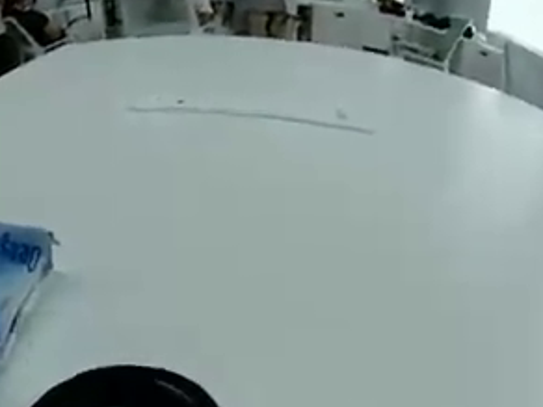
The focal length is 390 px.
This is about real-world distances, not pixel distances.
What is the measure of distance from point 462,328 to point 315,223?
4.98 inches

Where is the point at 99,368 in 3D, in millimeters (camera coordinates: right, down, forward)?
(-82, 78, 162)

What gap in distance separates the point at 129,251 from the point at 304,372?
0.137m

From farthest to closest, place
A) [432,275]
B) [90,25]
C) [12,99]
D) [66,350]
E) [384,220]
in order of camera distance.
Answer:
[90,25]
[12,99]
[384,220]
[432,275]
[66,350]

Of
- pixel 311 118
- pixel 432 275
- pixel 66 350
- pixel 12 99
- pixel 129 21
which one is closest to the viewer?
pixel 66 350

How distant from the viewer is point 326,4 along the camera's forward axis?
2.804 meters

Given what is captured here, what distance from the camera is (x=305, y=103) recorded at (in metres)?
0.523

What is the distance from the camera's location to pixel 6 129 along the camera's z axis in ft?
1.448

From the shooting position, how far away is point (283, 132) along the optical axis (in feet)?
1.399

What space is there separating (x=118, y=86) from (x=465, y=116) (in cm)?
56.5

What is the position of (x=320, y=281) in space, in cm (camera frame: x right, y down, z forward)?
(3.1, 4.7, 23.9)

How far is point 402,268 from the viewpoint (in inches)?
10.19

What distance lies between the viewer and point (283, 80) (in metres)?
0.610

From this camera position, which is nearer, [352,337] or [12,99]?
[352,337]

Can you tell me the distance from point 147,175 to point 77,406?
21.9cm

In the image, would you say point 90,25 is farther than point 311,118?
Yes

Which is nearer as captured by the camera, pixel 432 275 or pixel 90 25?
pixel 432 275

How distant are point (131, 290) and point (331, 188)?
0.190 metres

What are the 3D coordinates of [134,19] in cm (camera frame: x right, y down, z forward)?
(-82.5, -131.5, 237.9)

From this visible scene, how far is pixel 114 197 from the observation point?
0.298m

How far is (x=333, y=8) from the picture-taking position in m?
2.818

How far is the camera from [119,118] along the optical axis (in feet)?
1.470

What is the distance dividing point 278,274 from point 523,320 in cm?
18.3
